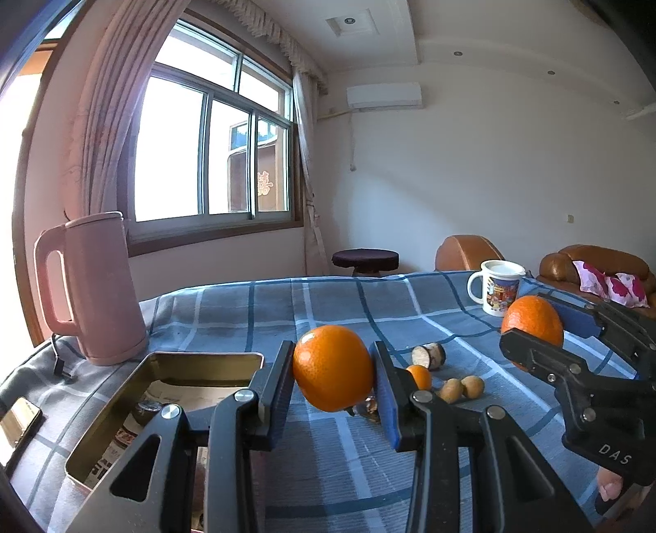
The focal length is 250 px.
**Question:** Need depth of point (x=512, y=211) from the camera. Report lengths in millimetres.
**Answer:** 2045

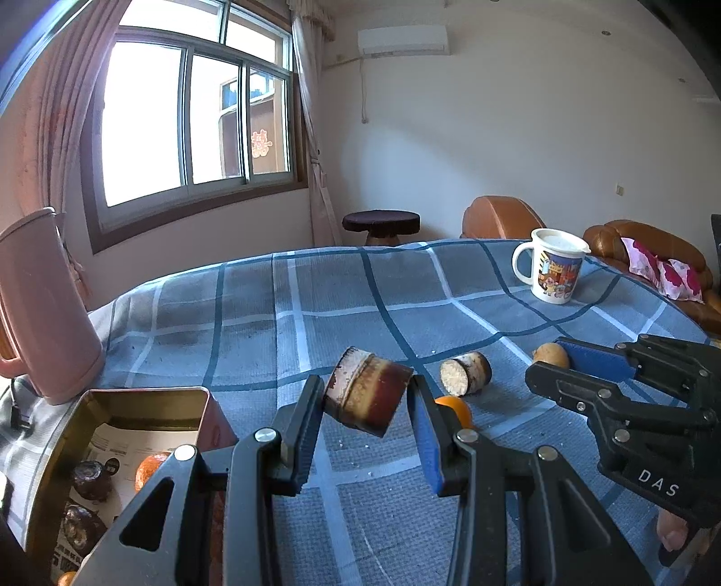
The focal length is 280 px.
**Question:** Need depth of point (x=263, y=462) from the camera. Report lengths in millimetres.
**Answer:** 67

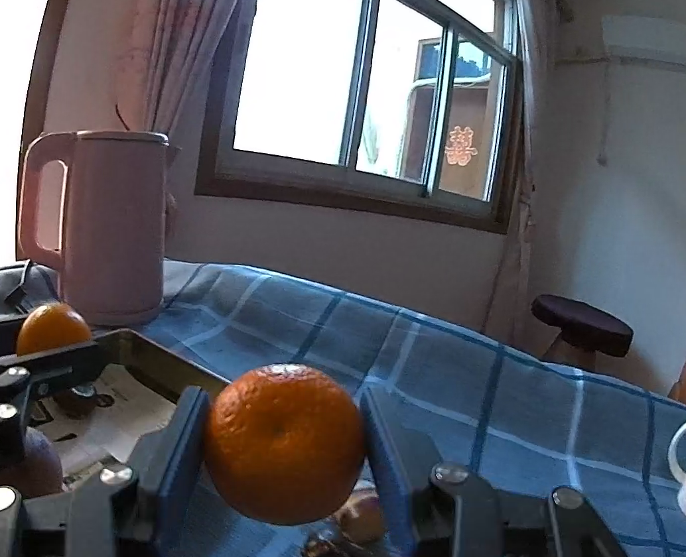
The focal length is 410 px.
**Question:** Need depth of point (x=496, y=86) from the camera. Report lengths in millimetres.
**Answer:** 2156

